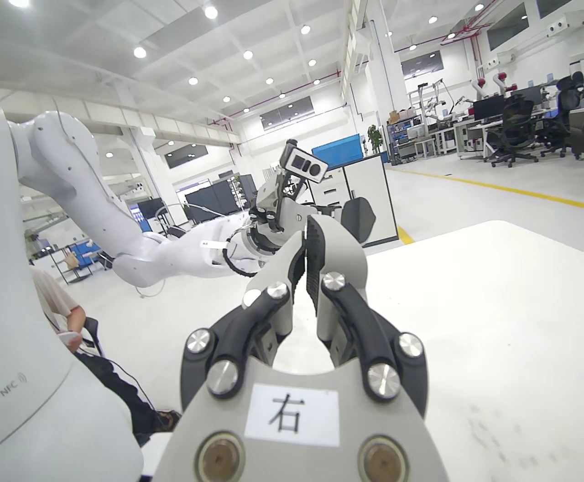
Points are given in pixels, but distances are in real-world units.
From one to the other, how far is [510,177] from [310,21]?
168.70 inches

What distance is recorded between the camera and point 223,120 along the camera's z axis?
6117 mm

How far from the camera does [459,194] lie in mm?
2803

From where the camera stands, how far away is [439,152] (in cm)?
521.5

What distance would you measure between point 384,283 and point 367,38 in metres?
5.545

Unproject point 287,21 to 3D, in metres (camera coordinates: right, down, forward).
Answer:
(-0.096, -3.717, 3.790)

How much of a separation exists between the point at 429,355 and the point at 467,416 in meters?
0.085

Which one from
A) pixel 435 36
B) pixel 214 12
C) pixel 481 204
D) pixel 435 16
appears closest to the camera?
pixel 481 204

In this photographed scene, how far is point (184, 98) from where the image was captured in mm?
4852

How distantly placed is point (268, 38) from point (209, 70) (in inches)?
51.86

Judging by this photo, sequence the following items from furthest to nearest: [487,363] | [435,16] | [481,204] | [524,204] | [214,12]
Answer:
1. [435,16]
2. [214,12]
3. [481,204]
4. [524,204]
5. [487,363]

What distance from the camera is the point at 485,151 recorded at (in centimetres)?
359.4

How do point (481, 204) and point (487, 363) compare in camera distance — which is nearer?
point (487, 363)

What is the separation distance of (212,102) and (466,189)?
5.787 m

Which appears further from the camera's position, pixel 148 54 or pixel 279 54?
pixel 279 54

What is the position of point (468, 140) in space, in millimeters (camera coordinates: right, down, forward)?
(3348, -1643, 4030)

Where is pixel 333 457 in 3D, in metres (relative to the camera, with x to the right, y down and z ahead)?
(0.009, 0.049, 0.043)

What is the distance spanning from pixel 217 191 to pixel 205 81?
2.422 metres

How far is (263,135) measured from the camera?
599.5cm

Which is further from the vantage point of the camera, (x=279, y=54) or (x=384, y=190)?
(x=279, y=54)

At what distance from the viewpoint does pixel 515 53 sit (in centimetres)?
416.1

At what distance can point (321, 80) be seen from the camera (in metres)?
5.888

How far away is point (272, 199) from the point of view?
0.262m
